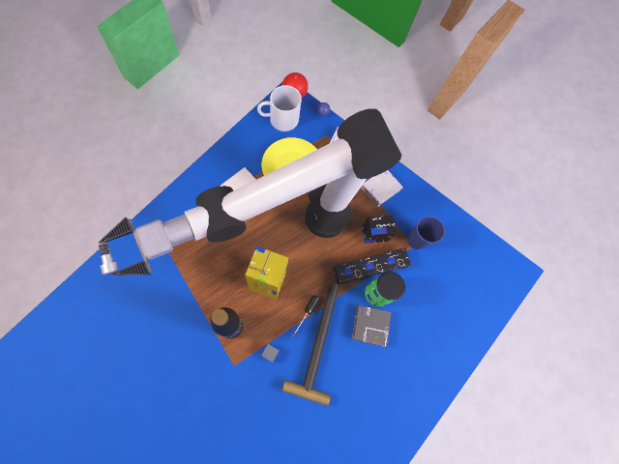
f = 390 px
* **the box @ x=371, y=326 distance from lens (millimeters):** 961
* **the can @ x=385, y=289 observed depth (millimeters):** 897
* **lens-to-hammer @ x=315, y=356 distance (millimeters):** 928
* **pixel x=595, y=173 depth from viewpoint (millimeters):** 2324
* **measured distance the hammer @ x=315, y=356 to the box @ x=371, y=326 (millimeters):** 155
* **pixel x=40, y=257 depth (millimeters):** 1863
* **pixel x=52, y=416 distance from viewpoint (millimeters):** 849
